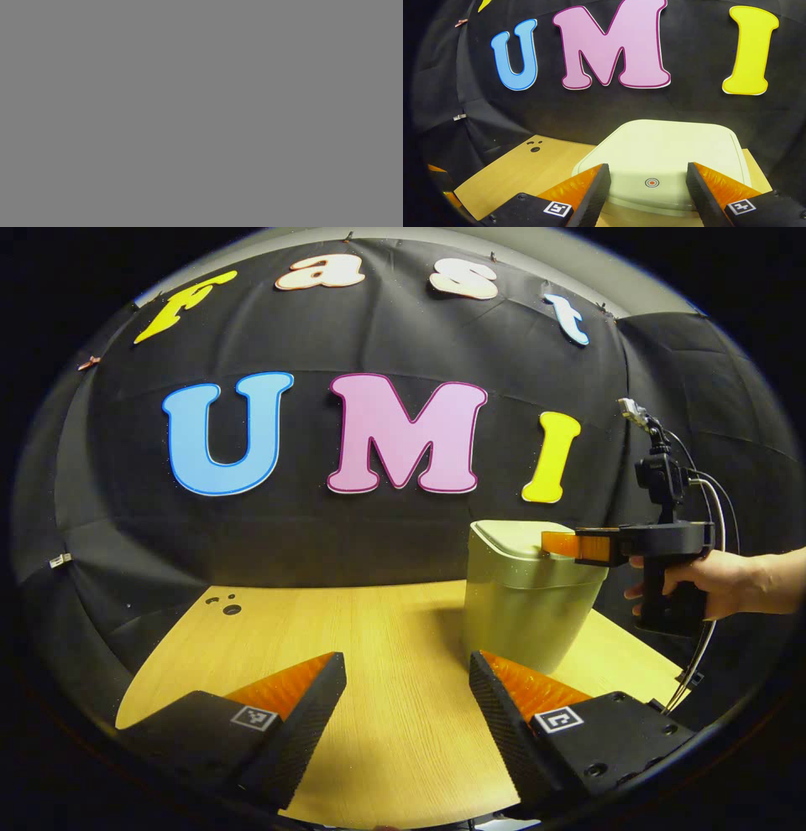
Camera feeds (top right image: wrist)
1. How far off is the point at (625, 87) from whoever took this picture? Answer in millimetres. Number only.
465
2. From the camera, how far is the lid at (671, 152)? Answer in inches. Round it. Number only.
7
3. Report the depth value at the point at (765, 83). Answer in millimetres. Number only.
275
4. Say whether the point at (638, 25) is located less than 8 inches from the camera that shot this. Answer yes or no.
No.
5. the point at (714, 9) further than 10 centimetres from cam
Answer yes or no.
Yes.
